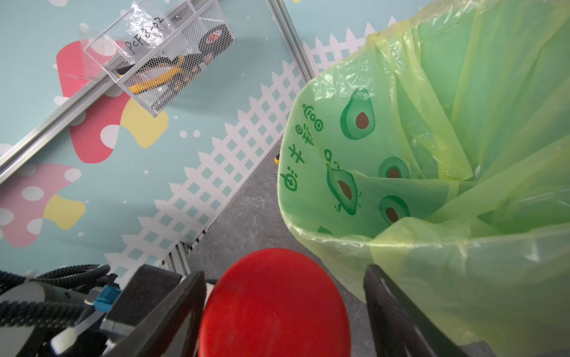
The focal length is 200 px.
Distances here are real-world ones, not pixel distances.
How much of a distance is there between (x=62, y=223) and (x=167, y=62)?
1.468 feet

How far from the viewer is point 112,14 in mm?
440

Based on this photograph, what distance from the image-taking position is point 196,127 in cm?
60.4

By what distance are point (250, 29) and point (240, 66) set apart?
10.6 cm

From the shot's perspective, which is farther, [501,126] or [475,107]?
[475,107]

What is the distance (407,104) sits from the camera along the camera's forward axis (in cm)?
23.4

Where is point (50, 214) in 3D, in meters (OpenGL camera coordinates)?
(-0.537, -0.092, -0.465)

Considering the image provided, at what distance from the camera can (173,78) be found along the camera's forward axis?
415 millimetres

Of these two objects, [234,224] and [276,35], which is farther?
[276,35]

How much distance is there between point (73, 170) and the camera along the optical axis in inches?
18.42

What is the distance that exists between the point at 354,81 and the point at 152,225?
0.65 m

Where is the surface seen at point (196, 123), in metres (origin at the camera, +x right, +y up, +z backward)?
(-0.254, 0.140, -0.601)

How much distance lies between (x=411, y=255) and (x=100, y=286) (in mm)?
195

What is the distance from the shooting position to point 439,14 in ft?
0.63

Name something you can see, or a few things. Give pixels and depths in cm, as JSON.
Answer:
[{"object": "green avocado-print bag", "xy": [432, 154], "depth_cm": 27.6}]

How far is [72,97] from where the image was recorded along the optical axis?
0.42 m

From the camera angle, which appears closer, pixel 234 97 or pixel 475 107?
pixel 475 107

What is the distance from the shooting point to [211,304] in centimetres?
9.1
